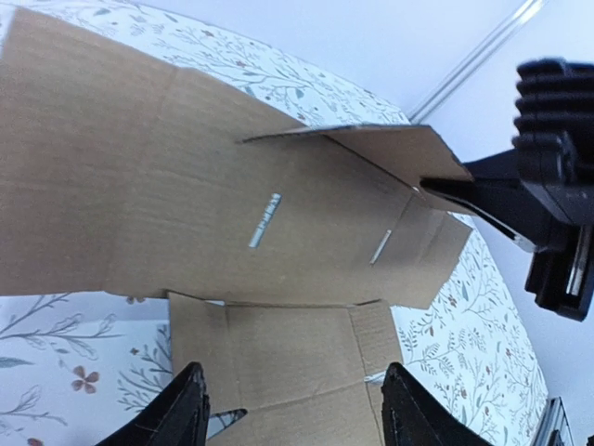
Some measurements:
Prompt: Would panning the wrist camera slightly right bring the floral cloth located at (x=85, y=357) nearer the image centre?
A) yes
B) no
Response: B) no

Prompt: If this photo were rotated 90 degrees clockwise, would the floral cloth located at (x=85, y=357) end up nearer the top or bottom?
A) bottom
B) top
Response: B) top

